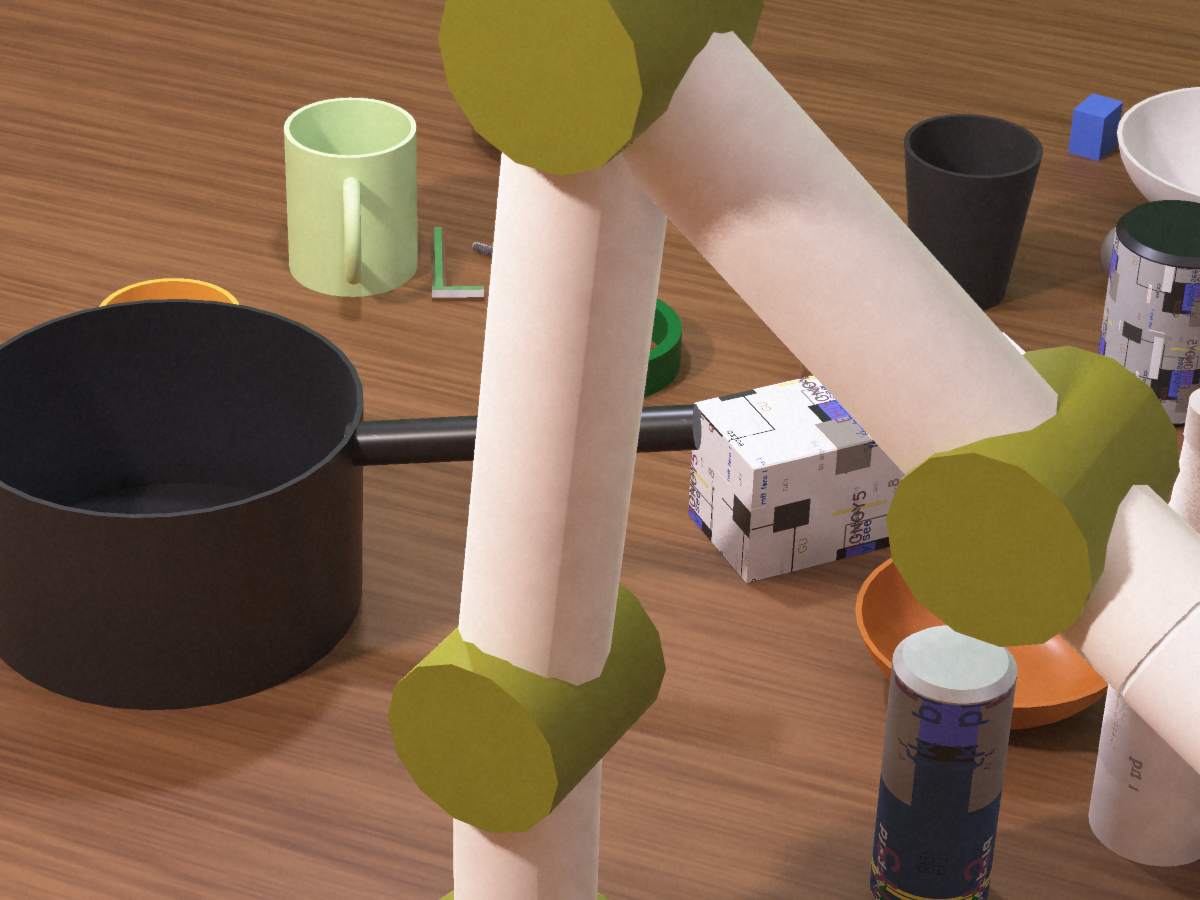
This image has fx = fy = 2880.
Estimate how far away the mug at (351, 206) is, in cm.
177.5
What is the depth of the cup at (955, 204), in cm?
169.0
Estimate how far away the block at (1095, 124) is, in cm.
193.5
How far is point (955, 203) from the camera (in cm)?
168.2
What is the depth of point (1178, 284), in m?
1.575
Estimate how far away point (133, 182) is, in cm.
184.2
